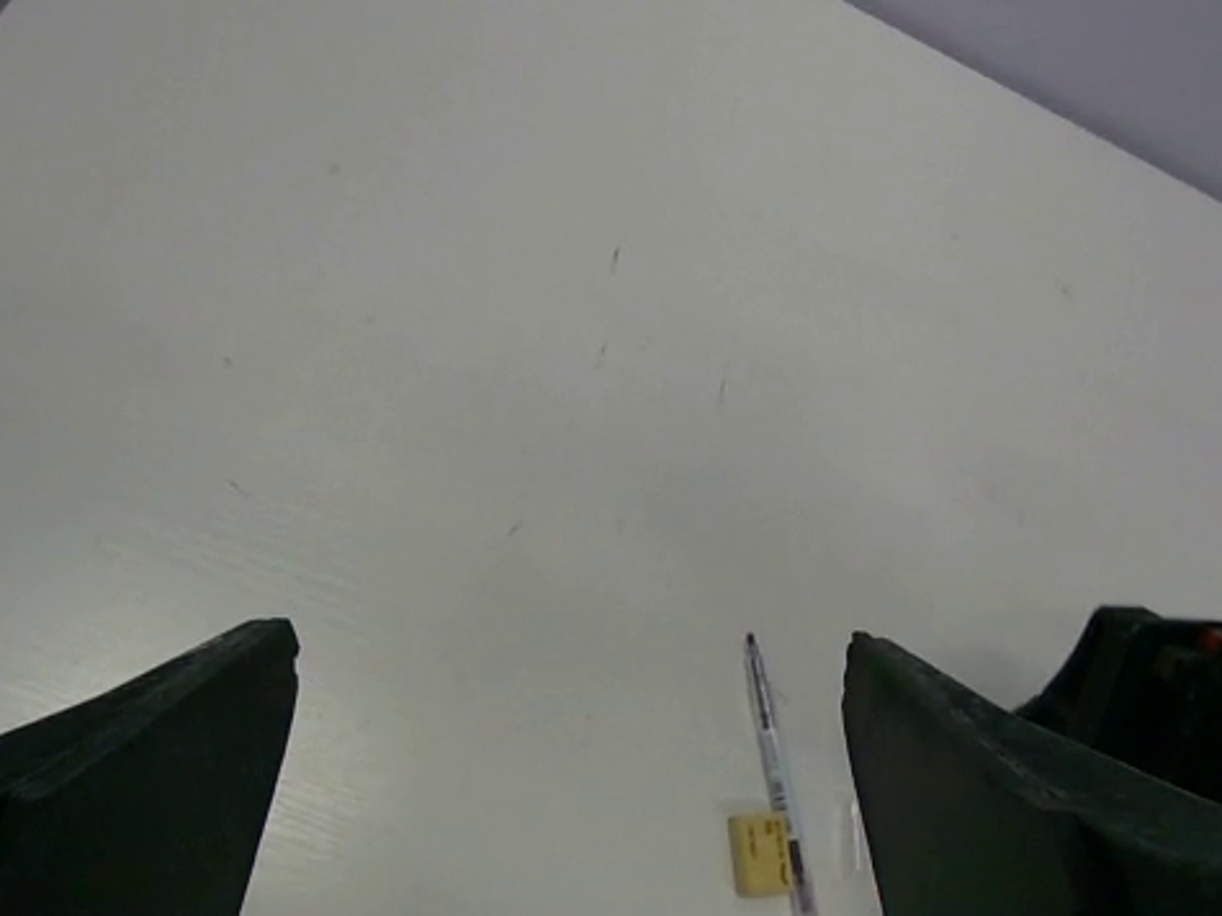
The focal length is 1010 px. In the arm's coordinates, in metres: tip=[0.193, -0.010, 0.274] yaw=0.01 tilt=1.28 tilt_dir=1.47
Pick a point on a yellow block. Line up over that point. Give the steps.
Yellow block: at (755, 832)
Spot straight below the gripper: (343, 822)
Error right in the picture: about 0.168 m
Error up in the picture: about 0.003 m
Picture right, in the arm's axes = (cos(yaw), sin(yaw)) = (cos(0.01), sin(0.01)) = (1.000, 0.010)
Picture up, in the arm's axes = (-sin(yaw), cos(yaw)) = (-0.010, 1.000)
Move = error right * picture right + error up * picture up = 0.168 * (1.000, 0.010) + 0.003 * (-0.010, 1.000) = (0.168, 0.005) m
Goal = tip + move = (0.193, -0.010) + (0.168, 0.005) = (0.361, -0.005) m
Length of the move = sqrt(0.168^2 + 0.005^2) = 0.168 m
Lined up before moving (within 0.02 m)? 0.168 >= 0.02, so no
